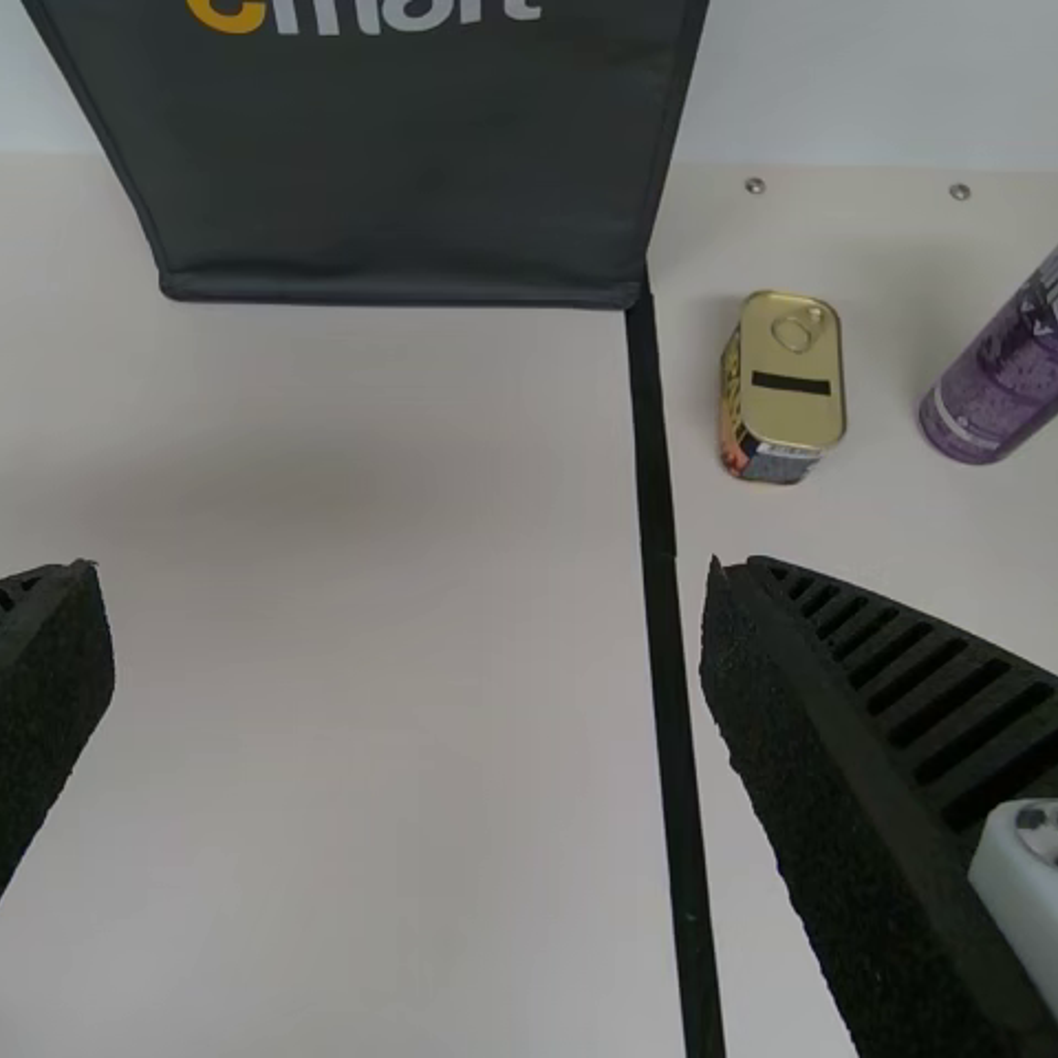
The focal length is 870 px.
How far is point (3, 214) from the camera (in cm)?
56.5
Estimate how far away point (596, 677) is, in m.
0.44
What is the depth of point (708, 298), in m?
0.54
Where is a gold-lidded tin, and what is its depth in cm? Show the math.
Pixel: (783, 364)
Edge pixels: (783, 294), (783, 483)
Size in pixels = 483 - 294 = 189 px
Physical size ≈ 10.7 cm
Distance = focal length * physical size / size in pixels = 870 * 10.7 / 189 = 49.3 cm
